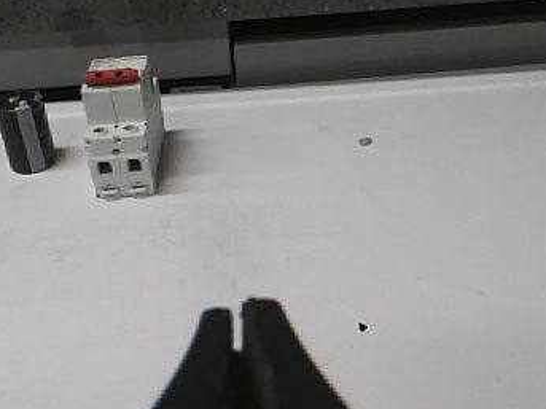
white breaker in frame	true
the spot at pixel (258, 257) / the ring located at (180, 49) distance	not in this picture
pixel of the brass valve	not visible
